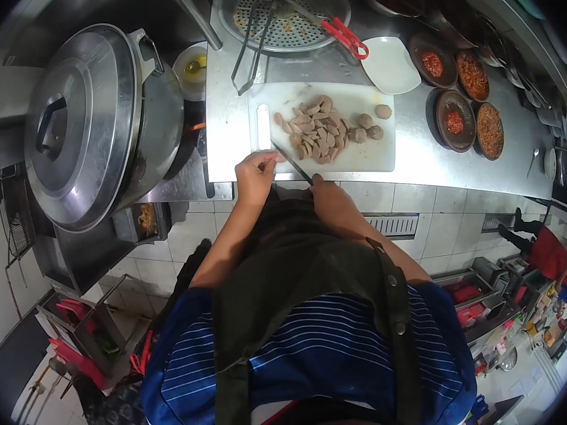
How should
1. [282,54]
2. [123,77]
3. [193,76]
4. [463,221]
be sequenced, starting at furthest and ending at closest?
[463,221] → [193,76] → [282,54] → [123,77]

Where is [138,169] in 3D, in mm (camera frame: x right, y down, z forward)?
(-288, -87, 360)

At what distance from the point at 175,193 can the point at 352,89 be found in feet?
2.258

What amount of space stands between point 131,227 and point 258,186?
0.865m

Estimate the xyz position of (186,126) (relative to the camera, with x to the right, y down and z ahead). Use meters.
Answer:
(-0.332, -0.298, 0.657)

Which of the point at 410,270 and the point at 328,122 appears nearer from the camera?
the point at 410,270

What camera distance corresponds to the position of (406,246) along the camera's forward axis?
4.969 feet

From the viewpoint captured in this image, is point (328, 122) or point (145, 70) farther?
point (328, 122)

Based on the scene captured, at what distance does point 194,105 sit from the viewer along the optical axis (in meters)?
0.630

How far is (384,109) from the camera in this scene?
1.298 feet

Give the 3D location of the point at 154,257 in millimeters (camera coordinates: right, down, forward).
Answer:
(-1132, 398, 1639)

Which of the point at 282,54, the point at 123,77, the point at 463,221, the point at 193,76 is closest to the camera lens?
the point at 123,77

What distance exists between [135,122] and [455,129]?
727 millimetres

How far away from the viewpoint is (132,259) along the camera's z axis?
1670 millimetres

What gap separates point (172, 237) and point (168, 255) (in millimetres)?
227

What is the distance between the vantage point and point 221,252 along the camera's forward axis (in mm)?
376

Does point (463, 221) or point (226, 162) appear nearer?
point (226, 162)

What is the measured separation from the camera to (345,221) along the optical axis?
0.341 m

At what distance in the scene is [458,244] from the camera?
1.580m

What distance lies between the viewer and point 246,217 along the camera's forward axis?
1.277 ft

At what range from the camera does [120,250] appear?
95.8cm

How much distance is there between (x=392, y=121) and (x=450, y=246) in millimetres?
1854

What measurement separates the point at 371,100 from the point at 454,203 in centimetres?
162.3
